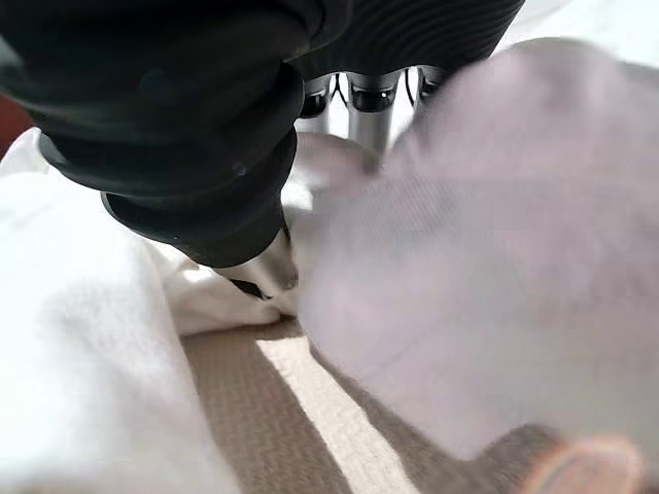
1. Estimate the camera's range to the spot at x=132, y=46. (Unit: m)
0.034 m.
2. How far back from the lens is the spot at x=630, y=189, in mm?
87 mm.
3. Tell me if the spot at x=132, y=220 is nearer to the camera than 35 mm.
No.
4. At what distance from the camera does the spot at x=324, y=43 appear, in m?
0.054 m.
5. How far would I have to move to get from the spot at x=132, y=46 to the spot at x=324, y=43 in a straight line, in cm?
3.2 cm.
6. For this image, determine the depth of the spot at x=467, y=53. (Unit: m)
0.082 m.
